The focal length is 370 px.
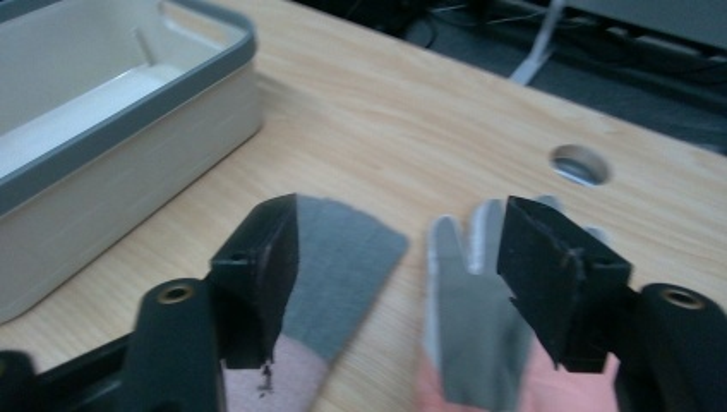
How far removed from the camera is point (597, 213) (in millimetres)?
288

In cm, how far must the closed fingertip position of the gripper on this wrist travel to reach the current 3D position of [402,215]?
17.2

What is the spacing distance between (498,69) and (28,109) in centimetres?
150.1

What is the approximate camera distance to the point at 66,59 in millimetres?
334

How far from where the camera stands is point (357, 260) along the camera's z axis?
0.248 meters

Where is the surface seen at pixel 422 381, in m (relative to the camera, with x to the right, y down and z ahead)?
(0.030, 0.089, 0.187)

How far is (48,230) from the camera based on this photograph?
211mm

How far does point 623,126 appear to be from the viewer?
355mm

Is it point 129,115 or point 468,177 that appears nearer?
point 129,115

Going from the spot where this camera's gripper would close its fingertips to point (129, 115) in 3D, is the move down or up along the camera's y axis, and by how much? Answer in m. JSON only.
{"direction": "up", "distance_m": 0.059}

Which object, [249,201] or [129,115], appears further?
[249,201]

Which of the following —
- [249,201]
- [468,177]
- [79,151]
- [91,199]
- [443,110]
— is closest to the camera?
[79,151]

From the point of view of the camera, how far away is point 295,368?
205mm

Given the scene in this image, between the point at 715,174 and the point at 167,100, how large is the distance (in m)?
0.434

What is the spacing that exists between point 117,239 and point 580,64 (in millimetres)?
1742

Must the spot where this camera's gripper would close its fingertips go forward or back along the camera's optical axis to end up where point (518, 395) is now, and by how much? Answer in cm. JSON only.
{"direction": "forward", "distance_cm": 5.8}

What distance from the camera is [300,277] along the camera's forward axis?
0.786 feet

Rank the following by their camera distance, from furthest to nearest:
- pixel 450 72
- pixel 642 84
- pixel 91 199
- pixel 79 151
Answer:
pixel 642 84 → pixel 450 72 → pixel 91 199 → pixel 79 151

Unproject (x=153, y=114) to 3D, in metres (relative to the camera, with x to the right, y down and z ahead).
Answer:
(-0.129, -0.056, 0.228)

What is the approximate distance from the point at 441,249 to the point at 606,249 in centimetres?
17.0

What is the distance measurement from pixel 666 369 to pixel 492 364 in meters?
0.138

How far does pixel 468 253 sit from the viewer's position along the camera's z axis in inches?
9.25

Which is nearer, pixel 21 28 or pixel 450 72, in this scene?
pixel 21 28

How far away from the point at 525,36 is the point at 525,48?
109 millimetres

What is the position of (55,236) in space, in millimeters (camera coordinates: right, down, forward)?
(-180, 18, 216)

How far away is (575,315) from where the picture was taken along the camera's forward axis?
0.229 feet

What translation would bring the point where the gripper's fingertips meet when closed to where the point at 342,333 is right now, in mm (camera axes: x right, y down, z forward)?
(-21, 68, 104)
